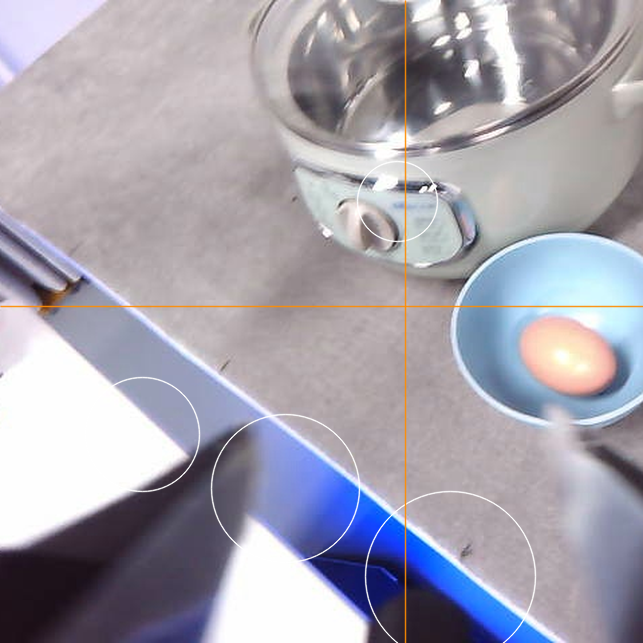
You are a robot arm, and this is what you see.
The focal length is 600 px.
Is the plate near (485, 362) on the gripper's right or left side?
right
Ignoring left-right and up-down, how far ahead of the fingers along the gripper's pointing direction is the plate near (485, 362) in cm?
21.2
